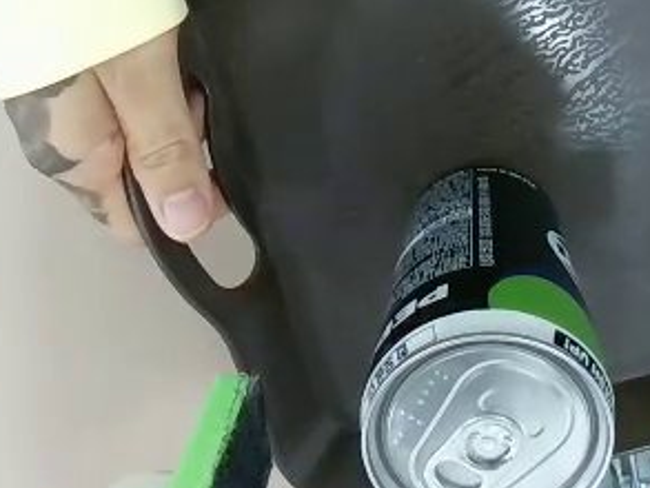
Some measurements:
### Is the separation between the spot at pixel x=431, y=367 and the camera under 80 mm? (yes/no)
no

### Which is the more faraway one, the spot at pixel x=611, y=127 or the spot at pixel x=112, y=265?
the spot at pixel x=112, y=265

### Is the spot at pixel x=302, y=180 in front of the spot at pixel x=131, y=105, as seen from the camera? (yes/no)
no

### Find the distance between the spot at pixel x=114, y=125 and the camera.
241 mm

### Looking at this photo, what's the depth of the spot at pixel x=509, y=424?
165 mm

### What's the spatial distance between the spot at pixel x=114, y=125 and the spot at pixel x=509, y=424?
149 mm

